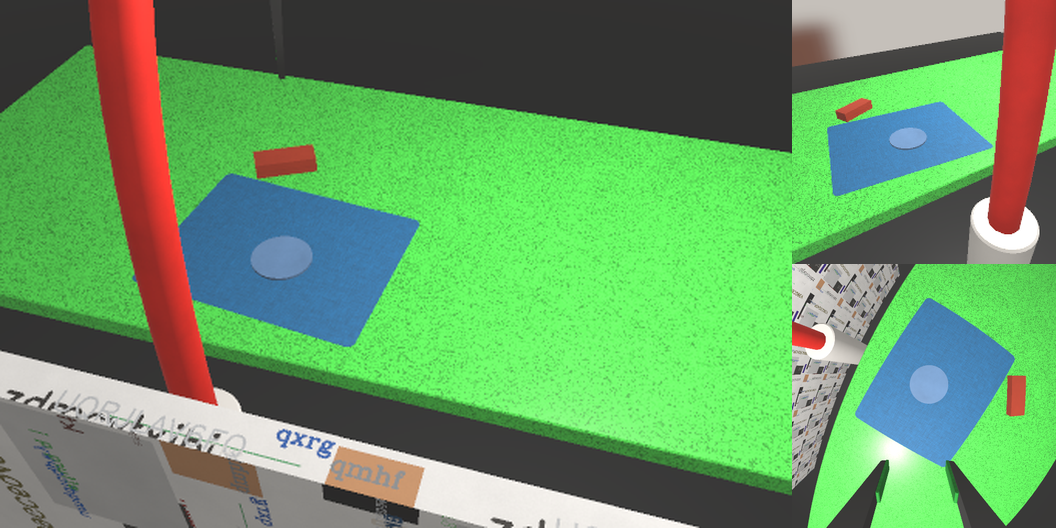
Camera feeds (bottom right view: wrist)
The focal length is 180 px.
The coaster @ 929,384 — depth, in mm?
About 392 mm from the camera.
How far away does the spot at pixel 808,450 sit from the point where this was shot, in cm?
It's roughly 106.4 cm from the lens.
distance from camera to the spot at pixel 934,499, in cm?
About 43.6 cm.
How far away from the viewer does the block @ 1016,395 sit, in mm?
It's 381 mm away.
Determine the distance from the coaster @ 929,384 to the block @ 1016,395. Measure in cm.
Straight line: 20.8 cm.
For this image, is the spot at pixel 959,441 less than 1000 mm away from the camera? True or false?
True
